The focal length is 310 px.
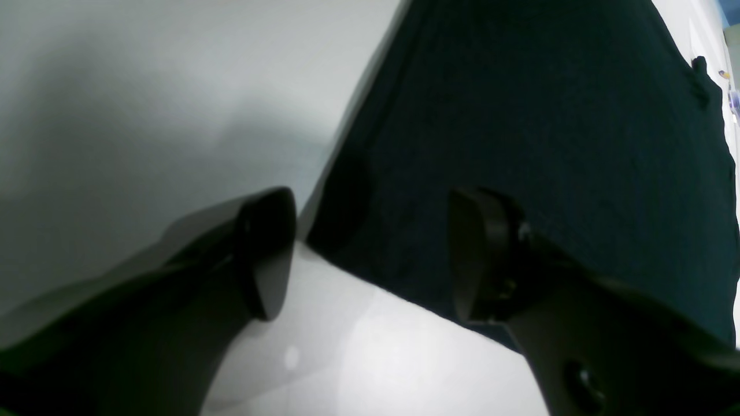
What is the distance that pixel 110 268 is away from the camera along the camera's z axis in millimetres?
89

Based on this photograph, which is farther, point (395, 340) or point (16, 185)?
point (395, 340)

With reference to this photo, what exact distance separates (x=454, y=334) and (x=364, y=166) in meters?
0.092

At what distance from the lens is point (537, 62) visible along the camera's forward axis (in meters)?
0.215

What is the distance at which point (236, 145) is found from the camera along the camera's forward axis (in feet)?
0.356

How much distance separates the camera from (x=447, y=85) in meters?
0.167

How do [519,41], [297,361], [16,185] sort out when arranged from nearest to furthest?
[16,185]
[297,361]
[519,41]

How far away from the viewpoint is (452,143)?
0.165 m

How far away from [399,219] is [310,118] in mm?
58

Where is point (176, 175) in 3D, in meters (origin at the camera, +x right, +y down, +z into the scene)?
(-0.063, -0.011, 0.099)

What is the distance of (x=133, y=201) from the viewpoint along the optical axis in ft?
0.306

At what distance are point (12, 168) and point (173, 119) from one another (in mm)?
40

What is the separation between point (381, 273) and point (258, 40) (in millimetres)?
103

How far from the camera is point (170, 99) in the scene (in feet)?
0.326

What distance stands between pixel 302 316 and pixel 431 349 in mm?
65

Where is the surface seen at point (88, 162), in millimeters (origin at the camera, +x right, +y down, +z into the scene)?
(-82, -14, 89)

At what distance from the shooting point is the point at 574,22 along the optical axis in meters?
0.248

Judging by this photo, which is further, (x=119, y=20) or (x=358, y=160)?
(x=358, y=160)

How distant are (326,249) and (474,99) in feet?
0.398

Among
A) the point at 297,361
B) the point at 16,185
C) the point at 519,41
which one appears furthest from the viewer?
the point at 519,41

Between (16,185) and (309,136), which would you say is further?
(309,136)

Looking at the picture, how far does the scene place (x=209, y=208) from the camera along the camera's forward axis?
0.337ft

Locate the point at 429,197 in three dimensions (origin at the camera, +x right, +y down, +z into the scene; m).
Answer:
(0.026, -0.007, 0.153)
